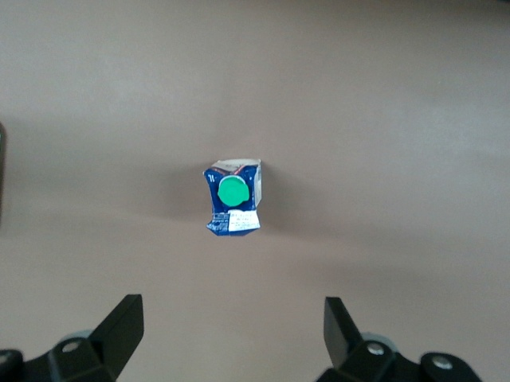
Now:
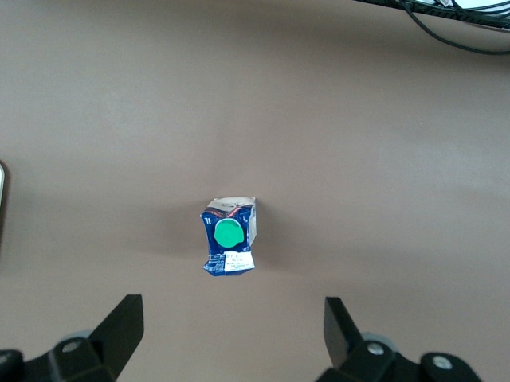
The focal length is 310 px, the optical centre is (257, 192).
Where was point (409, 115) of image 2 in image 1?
[426, 73]
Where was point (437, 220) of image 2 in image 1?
[450, 185]
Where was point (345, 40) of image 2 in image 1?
out of view
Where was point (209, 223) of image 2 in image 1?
[212, 180]
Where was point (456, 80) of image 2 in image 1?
[481, 33]
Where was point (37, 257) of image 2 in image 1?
[39, 219]
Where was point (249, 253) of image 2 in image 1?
[255, 212]
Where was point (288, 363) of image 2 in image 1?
[291, 327]
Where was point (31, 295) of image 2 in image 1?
[34, 257]
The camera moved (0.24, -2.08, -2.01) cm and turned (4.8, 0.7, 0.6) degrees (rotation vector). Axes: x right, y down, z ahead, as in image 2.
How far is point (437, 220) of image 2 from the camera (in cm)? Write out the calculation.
In image 1: (450, 185)
Lens distortion: small
Without the rotation = (450, 185) rotated by (-4.8, -0.7, -0.6) degrees = (445, 209)
Shift in y = 209 - 220 = -11 px
Pixels from centre = 209 - 192 = 17 px
Depth = (focal length · move down - pixels from centre · move ahead) / shift = (310 · (-2.08) - 17 · (-2.01)) / (-11) = (-644.8 - (-34.17)) / (-11) = -610.63 / (-11) = 55.5 cm
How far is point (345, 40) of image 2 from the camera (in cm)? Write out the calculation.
In image 1: out of view, so can't triangulate
Depth ≈ 53.6 cm
